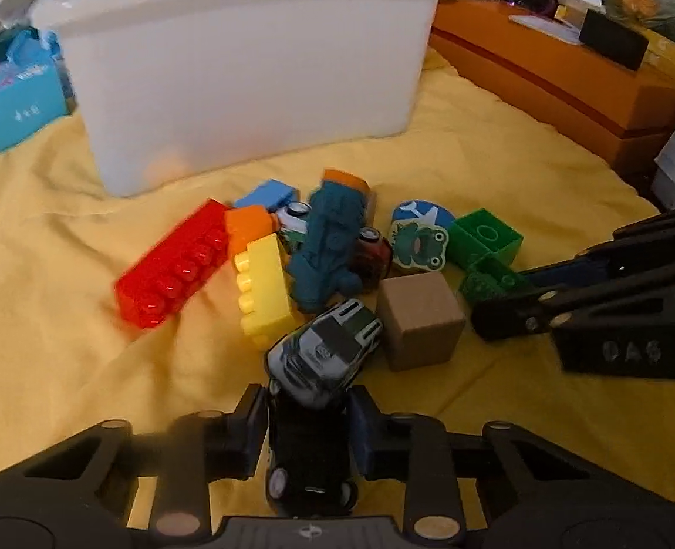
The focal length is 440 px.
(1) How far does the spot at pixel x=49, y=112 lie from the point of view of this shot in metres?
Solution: 0.31 meters
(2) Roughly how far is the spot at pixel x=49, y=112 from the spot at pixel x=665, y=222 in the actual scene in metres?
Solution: 0.46 meters
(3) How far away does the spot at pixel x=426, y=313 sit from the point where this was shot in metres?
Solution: 0.17 meters
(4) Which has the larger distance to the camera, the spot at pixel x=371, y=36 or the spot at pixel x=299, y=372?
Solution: the spot at pixel x=371, y=36
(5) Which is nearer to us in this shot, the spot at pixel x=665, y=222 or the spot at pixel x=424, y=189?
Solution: the spot at pixel x=665, y=222
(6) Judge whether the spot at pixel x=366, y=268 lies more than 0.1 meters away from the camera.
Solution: yes
